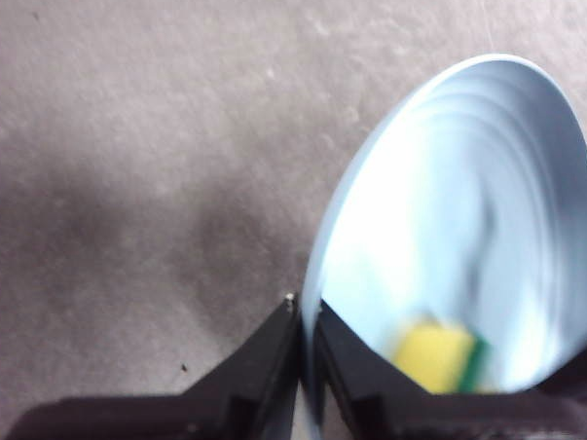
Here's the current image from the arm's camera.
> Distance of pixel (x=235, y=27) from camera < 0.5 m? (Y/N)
Y
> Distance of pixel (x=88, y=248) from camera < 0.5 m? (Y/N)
Y
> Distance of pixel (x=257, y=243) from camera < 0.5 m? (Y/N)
Y
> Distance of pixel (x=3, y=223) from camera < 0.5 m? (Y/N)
Y
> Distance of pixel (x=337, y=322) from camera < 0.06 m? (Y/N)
N
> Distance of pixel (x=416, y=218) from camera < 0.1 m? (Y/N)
N
